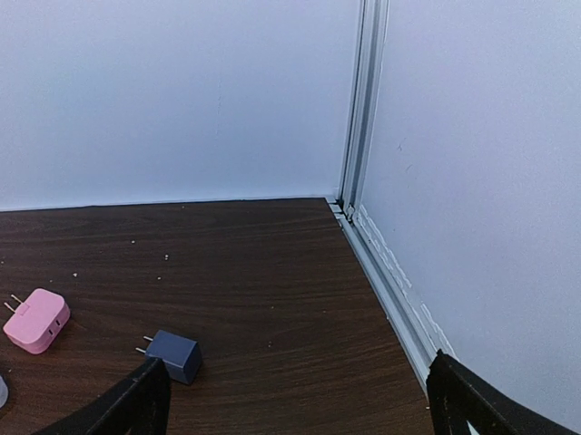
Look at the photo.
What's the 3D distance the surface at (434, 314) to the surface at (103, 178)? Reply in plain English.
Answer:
I get 49.6 cm.
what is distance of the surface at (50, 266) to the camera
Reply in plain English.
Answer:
The camera is 28.7 cm from the surface at (50, 266).
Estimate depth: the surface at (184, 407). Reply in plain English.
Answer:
Looks like 18.3 cm.
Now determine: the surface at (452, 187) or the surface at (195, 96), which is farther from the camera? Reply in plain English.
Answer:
I'd go with the surface at (195, 96).
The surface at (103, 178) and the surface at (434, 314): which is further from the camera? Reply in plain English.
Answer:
It would be the surface at (103, 178).
